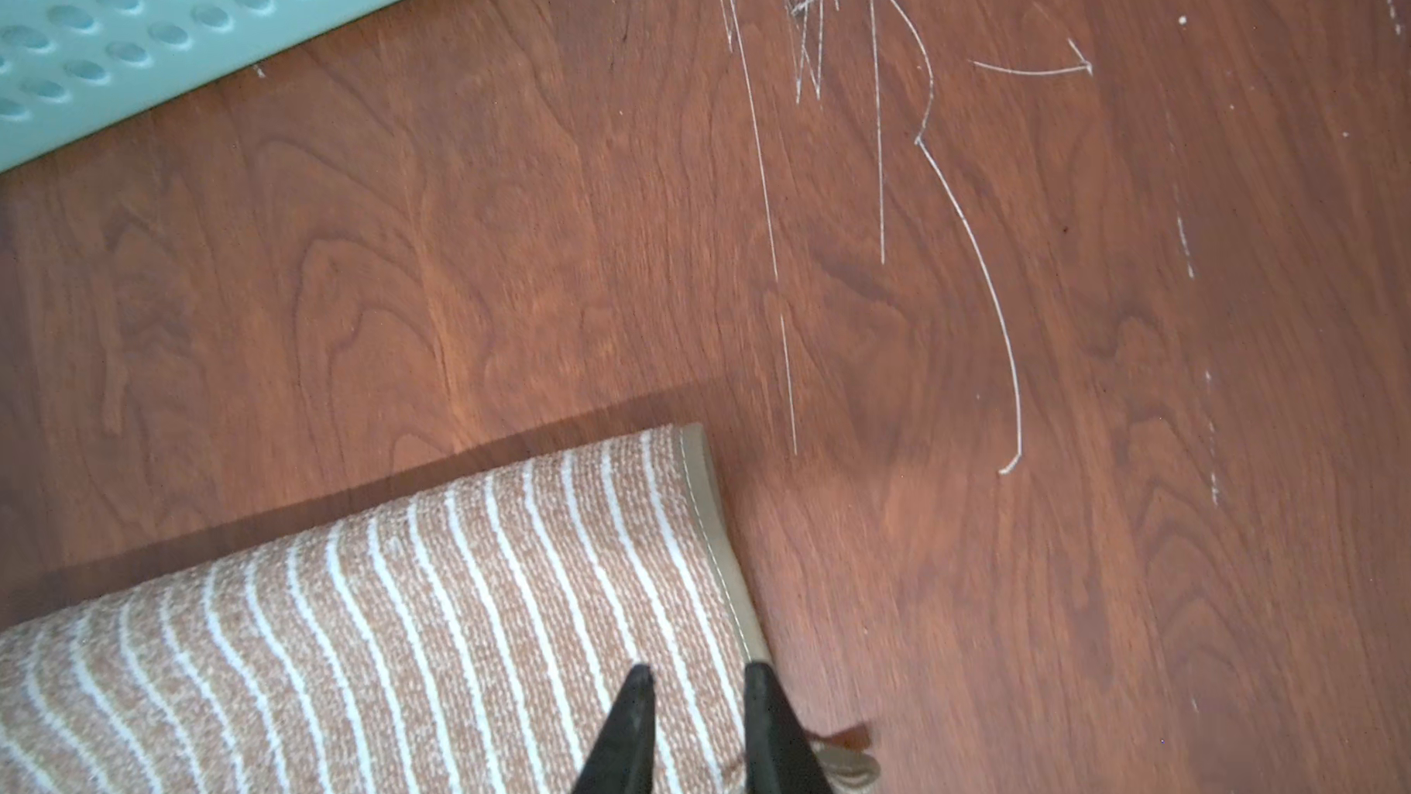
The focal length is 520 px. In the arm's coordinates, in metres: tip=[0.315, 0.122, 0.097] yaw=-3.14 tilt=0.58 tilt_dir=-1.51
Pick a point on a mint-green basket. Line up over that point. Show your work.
Mint-green basket: pixel (114, 23)
Spot straight below the gripper: (721, 592)
Error right in the image ≈ -0.189 m
Error up in the image ≈ 0.164 m
Image right, in the arm's axes = (cos(yaw), sin(yaw)) = (cos(-3.14), sin(-3.14)) = (-1.000, -0.002)
Image up, in the arm's axes = (-sin(yaw), cos(yaw)) = (0.002, -1.000)
Move = error right × image right + error up × image up = -0.189 × (-1.000, -0.002) + 0.164 × (0.002, -1.000) = (0.189, -0.164) m
Goal = tip + move = (0.315, 0.122) + (0.189, -0.164) = (0.504, -0.042) m
Length of the move = √(0.189² + (-0.164)²) = 0.250 m
Lined up to begin with (within 0.02 m)? 0.250 ≥ 0.02, so no
